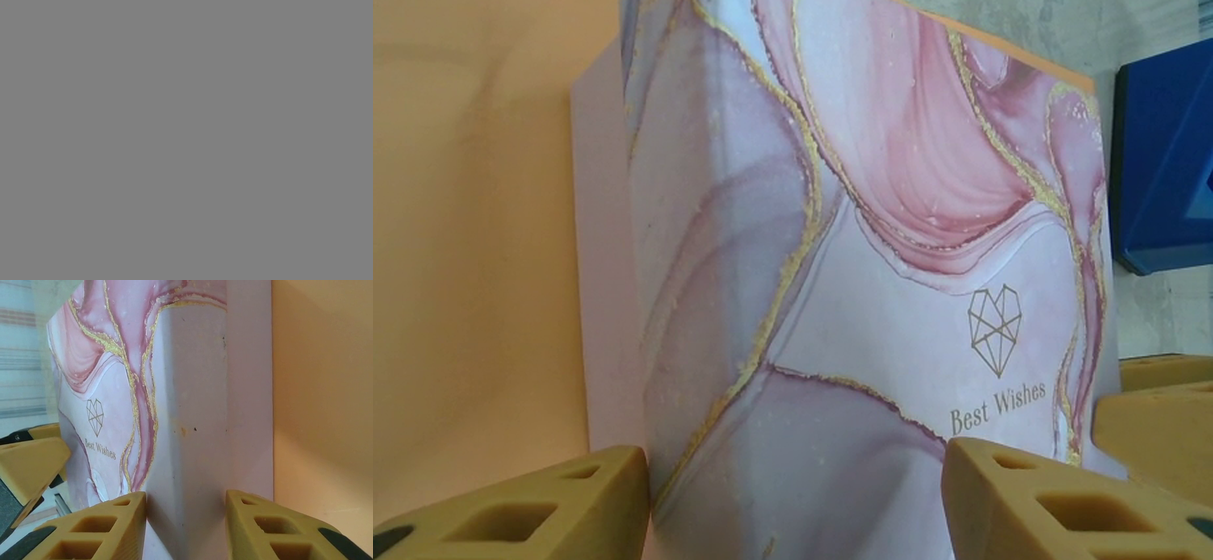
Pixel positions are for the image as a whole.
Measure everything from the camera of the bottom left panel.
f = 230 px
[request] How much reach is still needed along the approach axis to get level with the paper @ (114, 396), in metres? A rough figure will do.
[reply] Around 0.03 m
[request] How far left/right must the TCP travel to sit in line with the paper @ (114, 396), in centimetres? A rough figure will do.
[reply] Left 3 cm
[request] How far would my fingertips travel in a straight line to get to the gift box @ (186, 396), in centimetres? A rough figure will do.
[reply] Around 5 cm
